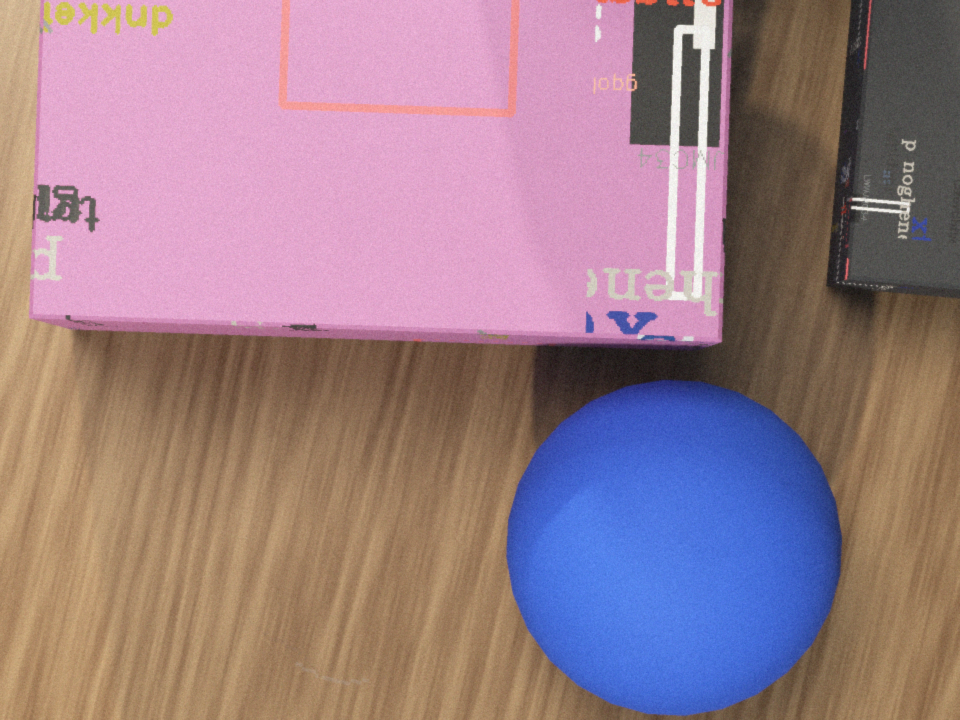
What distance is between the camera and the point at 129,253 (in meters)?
0.689

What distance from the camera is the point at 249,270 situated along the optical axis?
689 mm

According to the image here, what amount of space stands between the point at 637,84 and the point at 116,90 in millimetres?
98

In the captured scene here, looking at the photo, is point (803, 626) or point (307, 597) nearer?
point (803, 626)

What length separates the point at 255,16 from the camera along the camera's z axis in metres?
0.690

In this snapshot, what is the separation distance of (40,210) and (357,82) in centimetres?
6.4

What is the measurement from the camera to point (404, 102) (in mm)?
690

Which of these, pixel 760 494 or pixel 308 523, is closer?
pixel 760 494

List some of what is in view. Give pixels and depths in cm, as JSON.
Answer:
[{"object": "ball", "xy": [674, 547], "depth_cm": 69.8}]

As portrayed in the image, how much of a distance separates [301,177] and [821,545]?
0.124 meters

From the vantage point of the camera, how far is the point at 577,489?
0.708 metres

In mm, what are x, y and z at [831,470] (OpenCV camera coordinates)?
(73, 23, 766)

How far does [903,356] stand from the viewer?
2.515 feet

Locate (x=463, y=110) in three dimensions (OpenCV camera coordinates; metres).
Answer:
(-0.003, -0.047, 0.690)

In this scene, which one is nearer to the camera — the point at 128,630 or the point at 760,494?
the point at 760,494

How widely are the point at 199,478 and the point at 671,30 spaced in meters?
0.148

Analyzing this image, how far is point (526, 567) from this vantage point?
2.352 ft

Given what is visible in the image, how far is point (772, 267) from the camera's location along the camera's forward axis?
76.7 centimetres
